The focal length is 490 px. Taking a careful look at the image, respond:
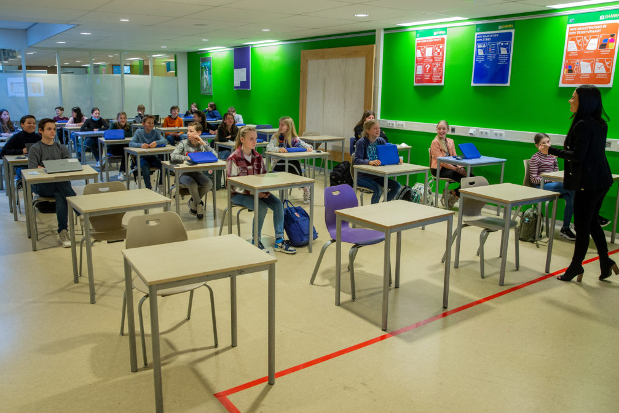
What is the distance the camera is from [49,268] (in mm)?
4441

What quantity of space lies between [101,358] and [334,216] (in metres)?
2.07

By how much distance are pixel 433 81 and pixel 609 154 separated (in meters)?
2.77

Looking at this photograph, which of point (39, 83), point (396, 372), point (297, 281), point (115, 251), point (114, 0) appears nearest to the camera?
point (396, 372)

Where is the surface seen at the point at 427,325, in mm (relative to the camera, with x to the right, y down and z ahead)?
(834, 840, 3483)

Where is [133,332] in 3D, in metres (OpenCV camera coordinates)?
(-1.01, 0.72, 2.82)

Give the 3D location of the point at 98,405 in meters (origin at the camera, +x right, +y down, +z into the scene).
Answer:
(-1.07, 1.01, 2.50)

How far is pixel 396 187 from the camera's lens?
589cm

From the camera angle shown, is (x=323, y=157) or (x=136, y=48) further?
(x=136, y=48)

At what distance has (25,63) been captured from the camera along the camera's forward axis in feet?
40.6

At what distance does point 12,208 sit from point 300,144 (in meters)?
3.94

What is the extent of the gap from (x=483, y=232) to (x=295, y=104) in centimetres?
677

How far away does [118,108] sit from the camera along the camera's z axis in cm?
1355

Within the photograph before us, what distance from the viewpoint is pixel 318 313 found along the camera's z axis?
362 cm

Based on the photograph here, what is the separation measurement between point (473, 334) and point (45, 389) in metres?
2.64

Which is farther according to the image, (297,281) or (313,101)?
(313,101)

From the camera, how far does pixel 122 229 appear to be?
13.5 ft

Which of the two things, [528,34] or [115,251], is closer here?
[115,251]

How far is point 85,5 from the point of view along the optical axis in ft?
20.9

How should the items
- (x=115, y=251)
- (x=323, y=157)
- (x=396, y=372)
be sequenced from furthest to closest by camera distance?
(x=323, y=157) > (x=115, y=251) > (x=396, y=372)

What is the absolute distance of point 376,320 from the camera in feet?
11.6

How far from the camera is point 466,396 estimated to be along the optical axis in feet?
8.71

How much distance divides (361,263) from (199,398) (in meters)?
2.46
